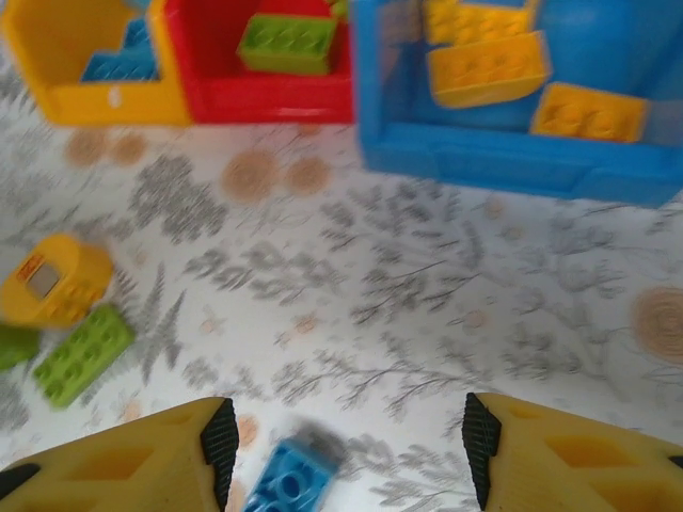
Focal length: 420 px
In the wrist view, the vertical jog that puts the tool tip in line with the loose blue lego at (283, 485) is 12 centimetres down.
Ignoring sideways offset, the loose blue lego at (283, 485) is ahead of the fingertips along the approach axis by 7 centimetres.
Relative to the jaws, the side-to-side position of the loose blue lego at (283, 485) is 3 centimetres left.
